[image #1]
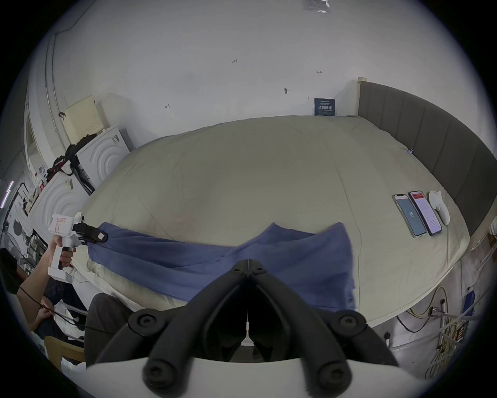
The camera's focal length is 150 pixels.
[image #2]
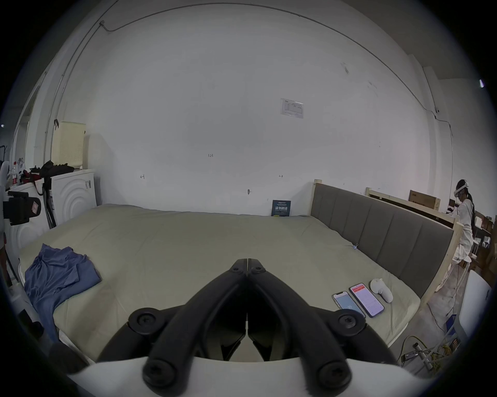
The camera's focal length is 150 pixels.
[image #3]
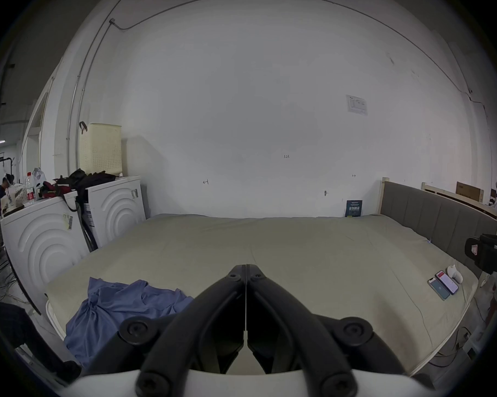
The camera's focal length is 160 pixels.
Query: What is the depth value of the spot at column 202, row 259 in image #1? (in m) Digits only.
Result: 0.27
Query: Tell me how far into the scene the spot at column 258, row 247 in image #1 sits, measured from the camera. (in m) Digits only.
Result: 0.27
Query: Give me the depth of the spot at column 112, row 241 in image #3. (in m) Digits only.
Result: 0.68
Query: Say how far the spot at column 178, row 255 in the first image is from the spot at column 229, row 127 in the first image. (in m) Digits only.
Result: 0.81
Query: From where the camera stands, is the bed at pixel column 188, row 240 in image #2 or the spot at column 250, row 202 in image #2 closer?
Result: bed at pixel column 188, row 240 in image #2
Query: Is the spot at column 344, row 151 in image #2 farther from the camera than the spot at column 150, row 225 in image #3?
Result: Yes
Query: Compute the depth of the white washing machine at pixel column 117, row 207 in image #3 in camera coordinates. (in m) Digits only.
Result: 0.86
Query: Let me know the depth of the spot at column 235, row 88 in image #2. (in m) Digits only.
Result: 1.03
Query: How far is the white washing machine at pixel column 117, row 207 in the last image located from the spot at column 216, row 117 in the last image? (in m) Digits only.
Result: 1.02
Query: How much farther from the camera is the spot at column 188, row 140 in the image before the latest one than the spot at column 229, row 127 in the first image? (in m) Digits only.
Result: 0.23
